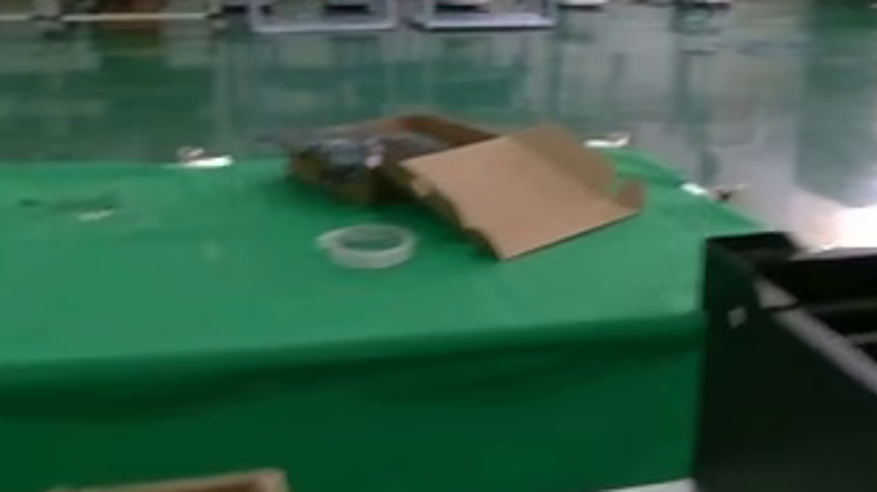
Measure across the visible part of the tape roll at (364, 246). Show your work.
Physical size: about 10.3 cm
Edge pixels: (317, 247), (417, 247)
Size in pixels = 417 - 317 = 100 px
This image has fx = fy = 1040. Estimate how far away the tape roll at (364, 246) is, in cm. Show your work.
Distance = focal length * physical size / size in pixels = 1040 * 10.3 / 100 = 107.1 cm
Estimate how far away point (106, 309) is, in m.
0.909
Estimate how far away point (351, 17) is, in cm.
682.4
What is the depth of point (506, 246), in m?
1.062
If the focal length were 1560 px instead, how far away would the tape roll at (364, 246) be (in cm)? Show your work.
Distance = focal length * physical size / size in pixels = 1560 * 10.3 / 100 = 160.7 cm
